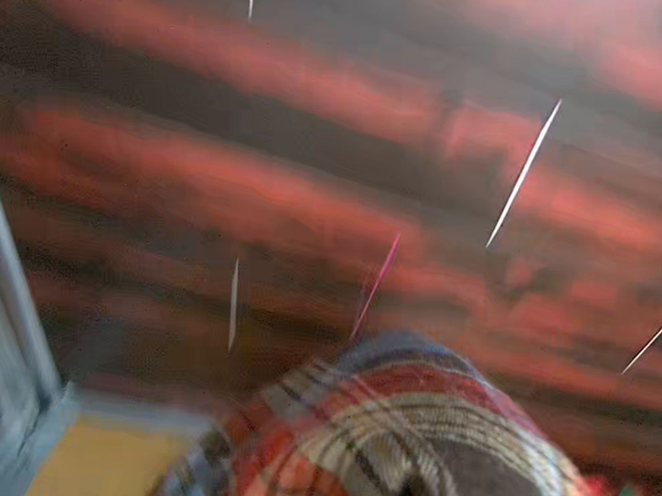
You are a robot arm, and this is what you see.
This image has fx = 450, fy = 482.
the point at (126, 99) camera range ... 38 cm
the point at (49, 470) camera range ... 54 cm
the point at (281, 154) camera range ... 39 cm
